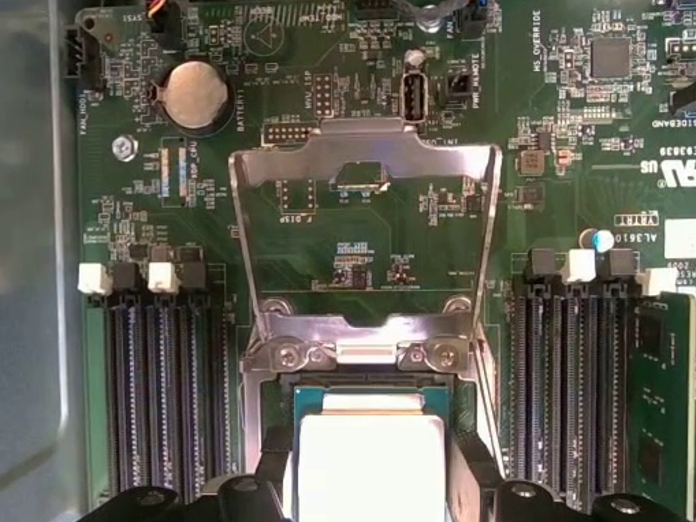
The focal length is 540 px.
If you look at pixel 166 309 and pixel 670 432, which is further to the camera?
pixel 166 309

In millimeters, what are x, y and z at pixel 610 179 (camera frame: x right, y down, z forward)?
(77, -24, 161)

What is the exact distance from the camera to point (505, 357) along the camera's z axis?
16.2 centimetres

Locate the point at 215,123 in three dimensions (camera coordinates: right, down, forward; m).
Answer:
(-0.040, -0.041, 0.161)

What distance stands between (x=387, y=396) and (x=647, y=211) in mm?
94

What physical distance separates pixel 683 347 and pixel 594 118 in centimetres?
7.0

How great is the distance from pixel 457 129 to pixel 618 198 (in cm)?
5.1

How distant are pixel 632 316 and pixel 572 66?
7.4 centimetres

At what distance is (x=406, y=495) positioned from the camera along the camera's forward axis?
0.488ft

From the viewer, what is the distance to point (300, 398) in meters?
0.154

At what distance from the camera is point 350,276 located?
0.538ft

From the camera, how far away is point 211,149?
166 mm

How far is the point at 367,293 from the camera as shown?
0.164 metres

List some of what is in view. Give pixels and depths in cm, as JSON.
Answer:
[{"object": "cpu", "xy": [371, 485], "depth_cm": 14.8}]

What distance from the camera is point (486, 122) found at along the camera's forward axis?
0.163 meters

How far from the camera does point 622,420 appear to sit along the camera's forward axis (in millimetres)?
157

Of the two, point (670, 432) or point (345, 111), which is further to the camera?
point (345, 111)
